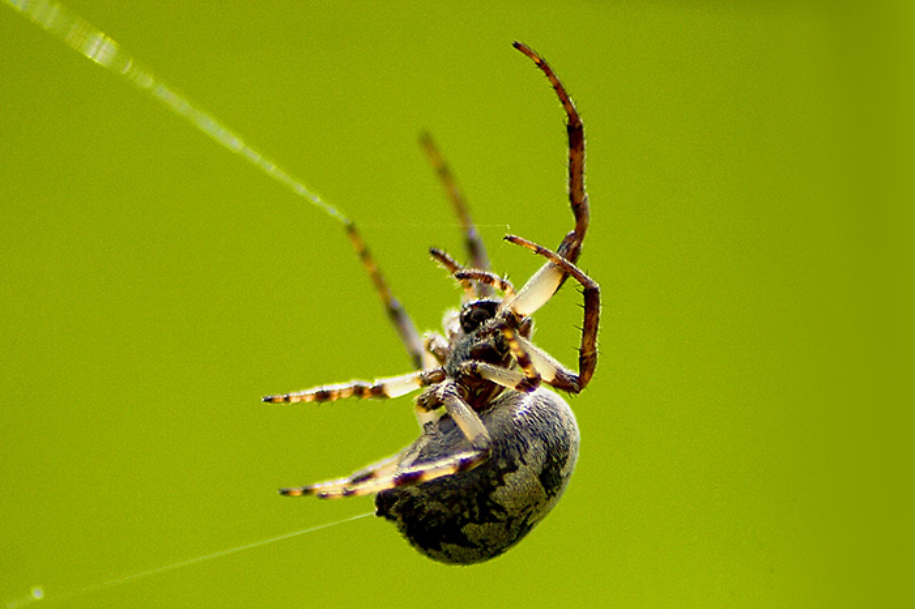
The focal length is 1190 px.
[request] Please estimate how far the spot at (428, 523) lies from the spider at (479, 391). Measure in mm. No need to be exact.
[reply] Approximately 8 millimetres
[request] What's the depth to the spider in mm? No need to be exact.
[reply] Approximately 61 millimetres
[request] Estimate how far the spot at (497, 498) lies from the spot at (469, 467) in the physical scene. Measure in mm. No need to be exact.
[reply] Approximately 2 millimetres
